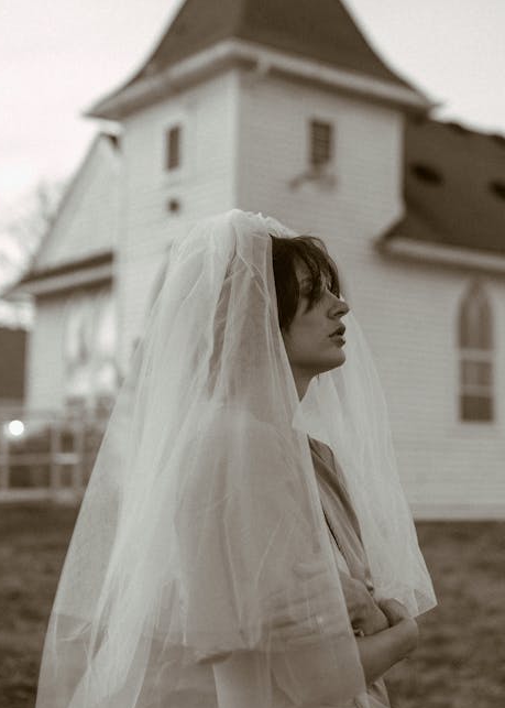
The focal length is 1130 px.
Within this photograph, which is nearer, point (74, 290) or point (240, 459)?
point (240, 459)

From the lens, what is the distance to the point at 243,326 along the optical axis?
2.21 metres

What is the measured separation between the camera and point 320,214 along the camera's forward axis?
17.4 meters

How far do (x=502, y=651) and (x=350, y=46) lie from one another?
1268 centimetres

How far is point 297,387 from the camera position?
2.33 meters

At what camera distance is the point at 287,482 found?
2.05 metres

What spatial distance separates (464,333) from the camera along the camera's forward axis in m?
19.2

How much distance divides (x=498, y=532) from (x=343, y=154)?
6.37 metres

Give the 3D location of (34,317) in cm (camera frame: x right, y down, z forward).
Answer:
(-455, -76, 2362)

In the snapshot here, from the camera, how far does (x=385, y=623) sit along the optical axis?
84.4 inches

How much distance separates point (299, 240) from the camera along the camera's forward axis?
235 cm

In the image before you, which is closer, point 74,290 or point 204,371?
point 204,371

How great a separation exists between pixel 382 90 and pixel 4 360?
13417mm

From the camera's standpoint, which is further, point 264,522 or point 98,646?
point 98,646

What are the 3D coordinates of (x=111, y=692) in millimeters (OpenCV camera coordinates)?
(-298, 715, 2411)

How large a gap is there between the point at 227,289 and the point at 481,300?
1770cm

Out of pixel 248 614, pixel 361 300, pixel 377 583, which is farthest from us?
pixel 361 300

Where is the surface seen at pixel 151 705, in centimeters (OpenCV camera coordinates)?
(-22, 78, 252)

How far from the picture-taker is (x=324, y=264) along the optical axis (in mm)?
2342

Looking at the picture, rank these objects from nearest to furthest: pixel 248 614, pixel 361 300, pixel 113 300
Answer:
pixel 248 614 < pixel 361 300 < pixel 113 300

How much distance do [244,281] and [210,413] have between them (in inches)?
11.4

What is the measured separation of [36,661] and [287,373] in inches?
206

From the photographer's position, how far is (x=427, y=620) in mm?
8515
